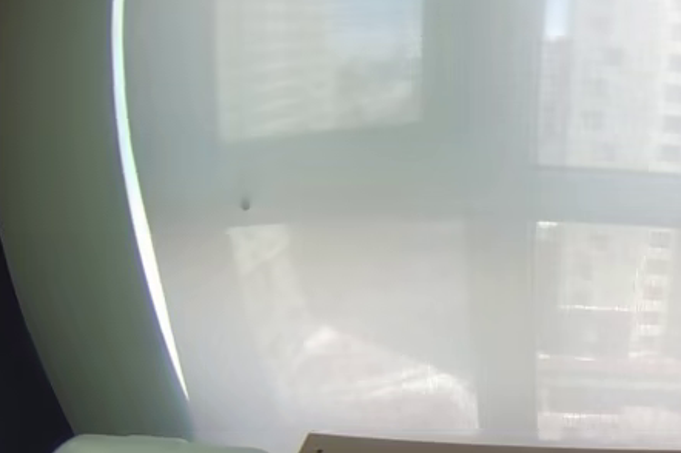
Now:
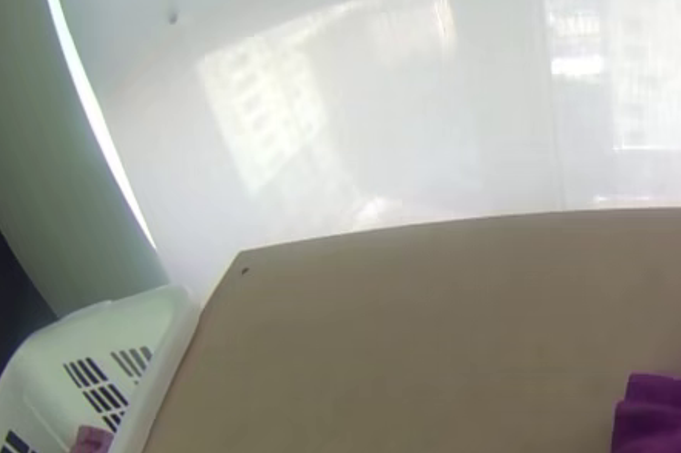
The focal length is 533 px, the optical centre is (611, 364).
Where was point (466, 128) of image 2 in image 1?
[474, 351]
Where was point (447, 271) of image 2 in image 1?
out of view
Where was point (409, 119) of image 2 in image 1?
[430, 337]
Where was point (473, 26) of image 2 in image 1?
[490, 276]
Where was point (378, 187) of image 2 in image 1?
[397, 382]
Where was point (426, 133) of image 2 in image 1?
[442, 349]
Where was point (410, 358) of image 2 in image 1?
out of view
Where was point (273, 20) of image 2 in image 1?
[330, 232]
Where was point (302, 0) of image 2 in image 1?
[357, 223]
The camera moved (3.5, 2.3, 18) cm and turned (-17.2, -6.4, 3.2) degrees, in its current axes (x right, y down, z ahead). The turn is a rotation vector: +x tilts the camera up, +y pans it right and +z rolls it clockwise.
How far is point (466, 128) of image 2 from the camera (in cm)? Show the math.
Same point in image 1: (474, 351)
Lens distortion: too large to triangulate
Depth by eye ~ 47.8 cm
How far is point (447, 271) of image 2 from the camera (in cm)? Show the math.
Same point in image 1: out of view, so can't triangulate
Depth by eye ~ 28.9 cm
